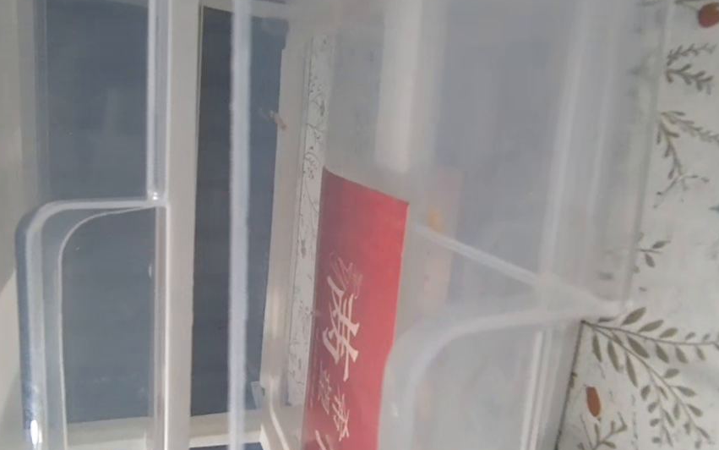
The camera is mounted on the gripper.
> Find the distance between point column 679, row 88 and the camera. Give it in centimeters. Roughly is fine. Digits only.
17
> Find the distance between point column 596, row 429 and the camera. Give it in centimeters. Roughly is fine. Digits only.
19
> Find the distance between point column 656, row 229 and the camera. Give it in centimeters. Roughly is fine. Digits only.
17
> Find the distance between point column 621, row 327 and the camera. Give it in centimeters. Roughly is fine. Digits only.
18
> Find the distance between point column 636, row 353 and the camera. Give it in centimeters. Roughly is fine. Digits only.
18
